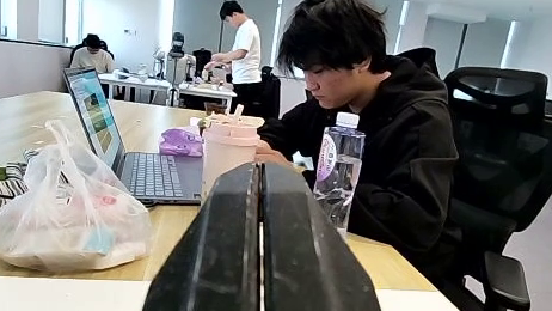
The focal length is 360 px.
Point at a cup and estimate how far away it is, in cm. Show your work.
Position in the image: (232, 136)
Endpoints: (204, 158), (254, 159)
Size in pixels = √((254 − 204)² + (159 − 158)²) = 50 px
Physical size ≈ 7.9 cm
Distance from the camera = focal length × physical size / size in pixels = 360 × 7.9 / 50 = 56.9 cm
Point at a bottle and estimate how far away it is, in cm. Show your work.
Position in the image: (338, 166)
Endpoints: (316, 169), (357, 177)
Size in pixels = √((357 − 316)² + (177 − 169)²) = 42 px
Physical size ≈ 6.2 cm
Distance from the camera = focal length × physical size / size in pixels = 360 × 6.2 / 42 = 53.1 cm
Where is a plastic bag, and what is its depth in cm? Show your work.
Position in the image: (75, 220)
Endpoints: (29, 189), (140, 256)
Size in pixels = √((140 − 29)² + (256 − 189)²) = 130 px
Physical size ≈ 16.6 cm
Distance from the camera = focal length × physical size / size in pixels = 360 × 16.6 / 130 = 46.0 cm
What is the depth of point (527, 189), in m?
0.93
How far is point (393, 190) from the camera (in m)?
0.69
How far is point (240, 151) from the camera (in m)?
0.56
